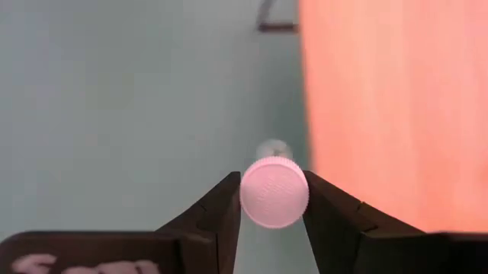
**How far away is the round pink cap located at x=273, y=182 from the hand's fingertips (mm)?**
That's about 24 mm.

